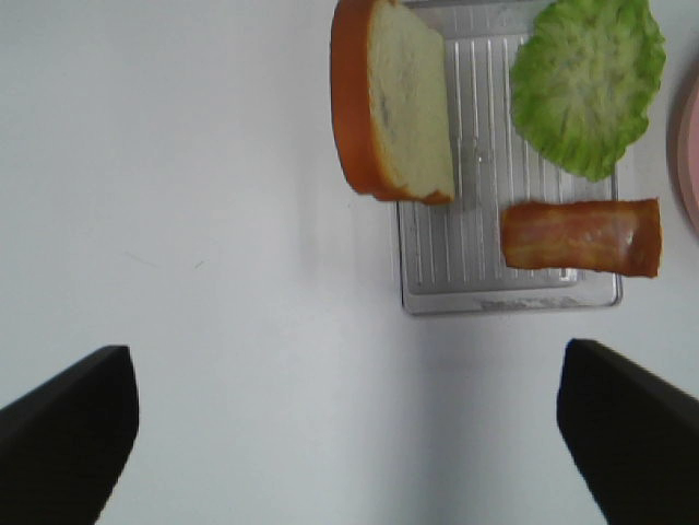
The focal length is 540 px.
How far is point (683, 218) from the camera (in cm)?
37.4
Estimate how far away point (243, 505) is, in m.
0.384
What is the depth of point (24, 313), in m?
0.385
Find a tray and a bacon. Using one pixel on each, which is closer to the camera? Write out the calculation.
Tray: at (454, 270), depth ≈ 37.8 cm
Bacon: at (603, 235), depth ≈ 33.6 cm
Compare the depths: 33.6 < 37.8
Closer: bacon
